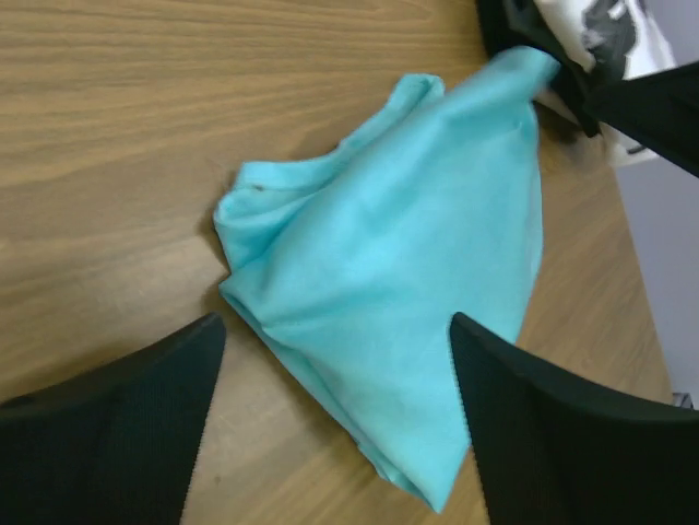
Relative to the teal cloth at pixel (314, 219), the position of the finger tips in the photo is lower.
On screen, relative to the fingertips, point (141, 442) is lower.
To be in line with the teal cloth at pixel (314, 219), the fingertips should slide 12 mm left.
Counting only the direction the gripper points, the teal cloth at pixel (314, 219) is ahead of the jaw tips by 66 mm.
